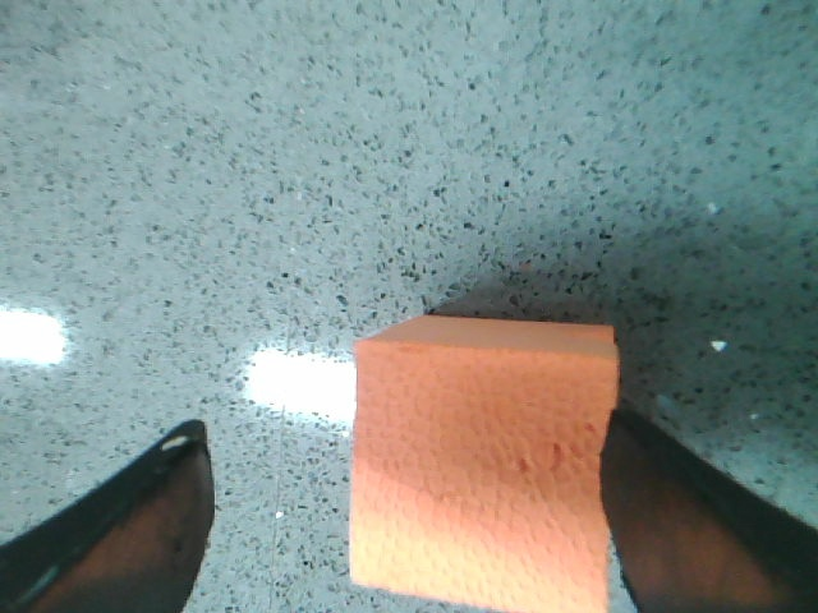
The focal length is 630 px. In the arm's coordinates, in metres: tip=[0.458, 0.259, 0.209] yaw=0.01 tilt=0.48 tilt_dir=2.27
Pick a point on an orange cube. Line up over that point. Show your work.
Orange cube: pixel (486, 452)
Where the gripper would land: (454, 434)
Offset right in the picture: about 0.007 m
Offset up in the picture: about -0.004 m
Picture right, in the arm's axes = (cos(yaw), sin(yaw)) = (cos(0.01), sin(0.01)) = (1.000, 0.010)
Picture up, in the arm's axes = (-sin(yaw), cos(yaw)) = (-0.010, 1.000)
Move = offset right * picture right + offset up * picture up = 0.007 * (1.000, 0.010) + (-0.004) * (-0.010, 1.000) = (0.007, -0.004) m
Goal = tip + move = (0.458, 0.259) + (0.007, -0.004) = (0.465, 0.255) m
Length of the move = sqrt(0.007^2 + (-0.004)^2) = 0.008 m
Lined up before moving (within 0.02 m)? 0.008 < 0.02, so yes
